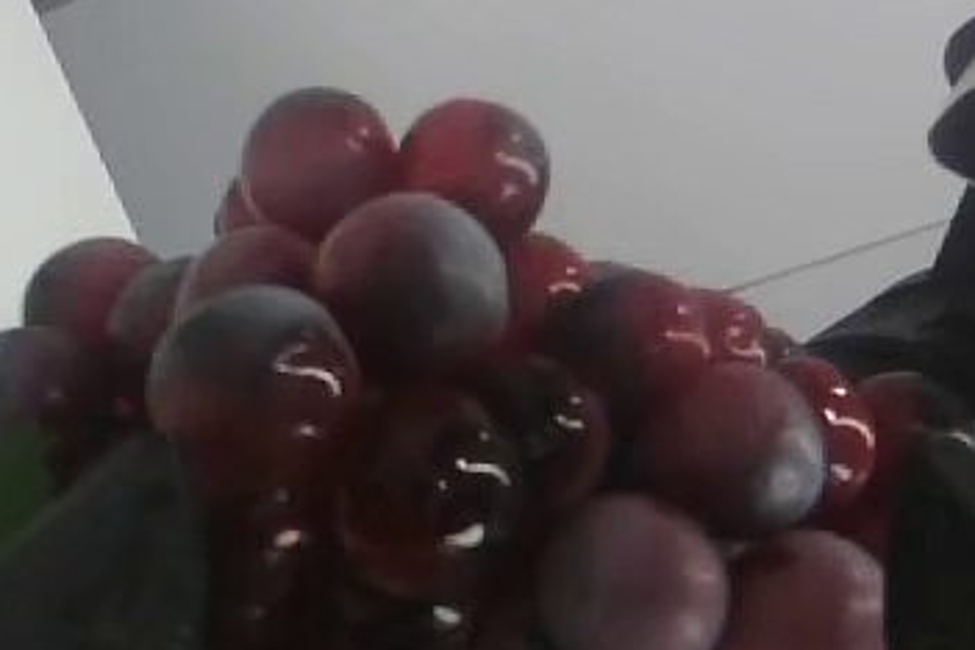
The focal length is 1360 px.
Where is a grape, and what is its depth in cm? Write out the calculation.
Pixel: (629, 593)
Endpoints: (552, 537), (708, 648)
Apparent span = √((708 - 552)² + (648 - 537)²) = 191 px
True span ≈ 1.9 cm
Depth = focal length · true span / apparent span = 1360 · 1.9 / 191 = 13.5 cm
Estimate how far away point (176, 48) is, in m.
0.850
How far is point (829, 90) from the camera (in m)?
0.837
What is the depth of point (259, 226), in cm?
16.3
